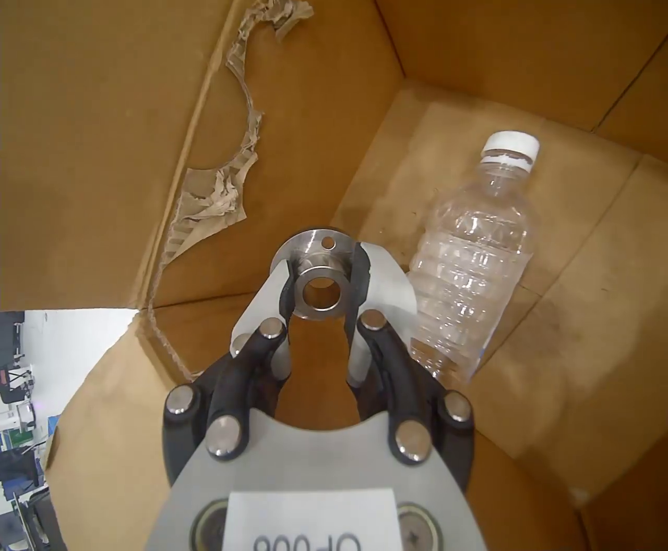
The image puts the steel flanged bushing at (318, 272) at a depth of 123 mm.
Measured in 3D, the distance from the steel flanged bushing at (318, 272) to pixel (322, 244) is 17 mm.
Measured in 3D, the distance from pixel (426, 86) to pixel (209, 281) is 229 mm.
Relative to the camera, pixel (128, 105) sits at a depth of 95 mm.
Pixel (539, 95) and pixel (128, 105) are 223 mm apart.
The depth of pixel (116, 26) is 80 mm.
Pixel (589, 414) is at a depth of 146 mm.
